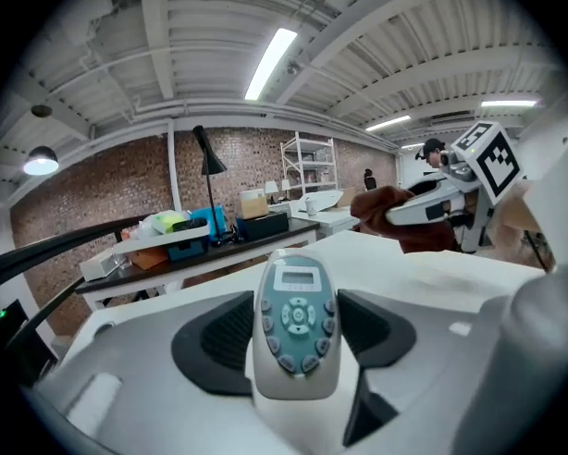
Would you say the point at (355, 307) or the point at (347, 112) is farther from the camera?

Probably the point at (347, 112).

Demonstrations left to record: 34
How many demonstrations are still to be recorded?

34 demonstrations

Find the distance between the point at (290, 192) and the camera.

Roughly 9.7 ft from the viewpoint.

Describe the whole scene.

A gripper with black fingertips holds a pale remote with a blue-grey button panel above a white table. Behind it is a room with a brick wall, a cluttered dark-topped table, a black lamp and white shelves. On the right, a person in a dark cap holds a device with a cube covered in black and white square markers.

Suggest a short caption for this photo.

Gripper holding a remote control in a workshop

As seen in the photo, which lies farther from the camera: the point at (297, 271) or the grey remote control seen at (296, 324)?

The point at (297, 271).

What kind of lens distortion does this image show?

Wide fisheye distortion with dark corners

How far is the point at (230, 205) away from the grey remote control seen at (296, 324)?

Straight line: 8.9 ft.

